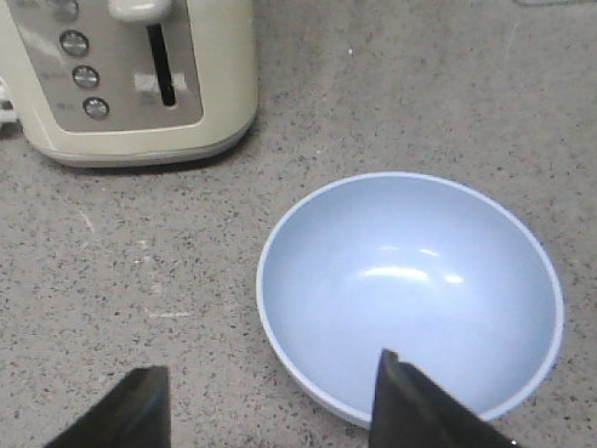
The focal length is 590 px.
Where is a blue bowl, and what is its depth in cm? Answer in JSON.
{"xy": [405, 264], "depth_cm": 32.7}
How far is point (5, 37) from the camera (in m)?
0.30
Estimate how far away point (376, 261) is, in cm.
32.8
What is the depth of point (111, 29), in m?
0.29
